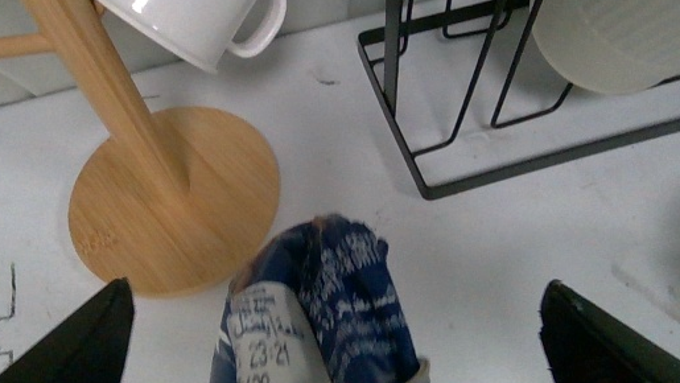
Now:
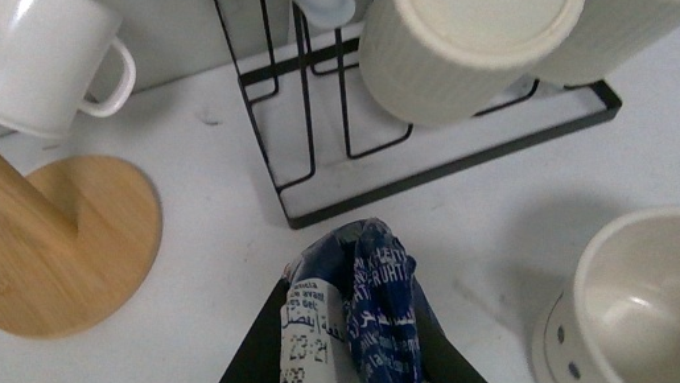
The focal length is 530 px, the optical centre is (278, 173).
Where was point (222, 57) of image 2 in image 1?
[338, 14]
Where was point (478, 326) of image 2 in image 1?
[645, 318]
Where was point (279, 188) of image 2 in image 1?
[412, 154]
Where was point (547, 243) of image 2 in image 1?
out of view
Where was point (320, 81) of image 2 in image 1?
[451, 44]
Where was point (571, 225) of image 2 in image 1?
out of view
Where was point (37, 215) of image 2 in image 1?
[160, 162]
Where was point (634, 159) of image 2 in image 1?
out of view
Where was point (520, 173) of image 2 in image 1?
out of view
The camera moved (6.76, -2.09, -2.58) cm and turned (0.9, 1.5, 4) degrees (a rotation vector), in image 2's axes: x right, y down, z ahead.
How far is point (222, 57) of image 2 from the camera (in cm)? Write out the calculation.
Match in image 1: (338, 14)
Lens distortion: small
Corrected for the turn = (338, 14) rotated by (-0.9, -1.5, -4) degrees = (313, 20)
Shift in x = 313 - 222 = 91 px
Pixels from centre = 313 - 278 = 35 px
Depth = (focal length * move right - pixels from centre * move ahead) / shift = (530 * 6.76 - 35 * (-2.58)) / 91 = (3582.8 - (-90.3)) / 91 = 3673.1 / 91 = 40.4 cm
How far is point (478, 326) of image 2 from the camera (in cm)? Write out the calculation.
Match in image 1: (645, 318)
Lens distortion: small
Corrected for the turn = (645, 318) rotated by (-0.9, -1.5, -4) degrees = (636, 299)
Shift in x = 636 - 478 = 158 px
Pixels from centre = 636 - 278 = 358 px
Depth = (focal length * move right - pixels from centre * move ahead) / shift = (530 * 6.76 - 358 * (-2.58)) / 158 = (3582.8 - (-923.64)) / 158 = 4506.44 / 158 = 28.5 cm
